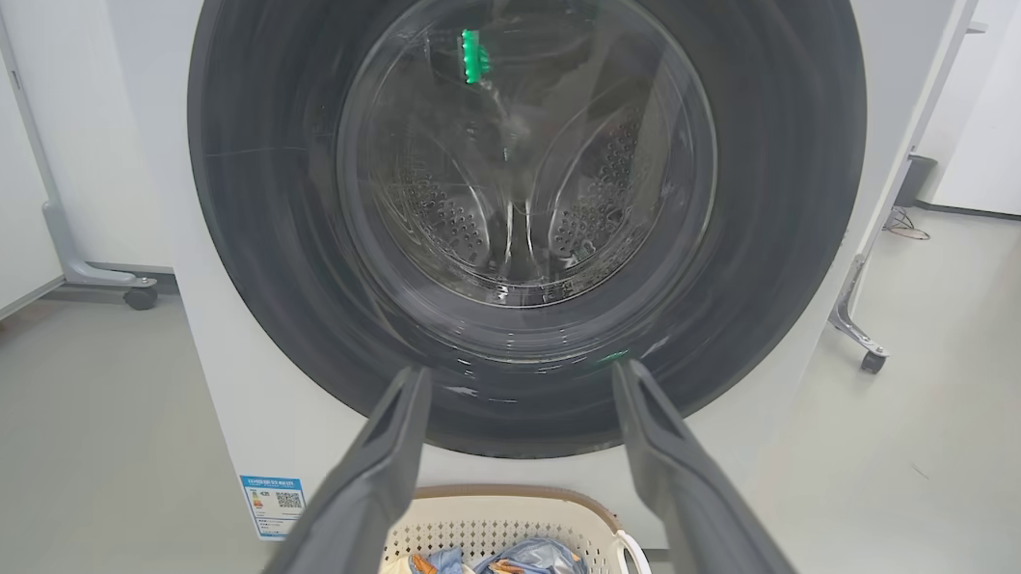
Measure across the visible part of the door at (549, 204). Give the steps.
True size ≈ 45.7 cm
Edge pixels: (201, 204), (852, 204)
Size in pixels = 852 - 201 = 651 px
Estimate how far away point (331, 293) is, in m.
0.400
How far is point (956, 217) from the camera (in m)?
2.648
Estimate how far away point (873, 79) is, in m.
0.346
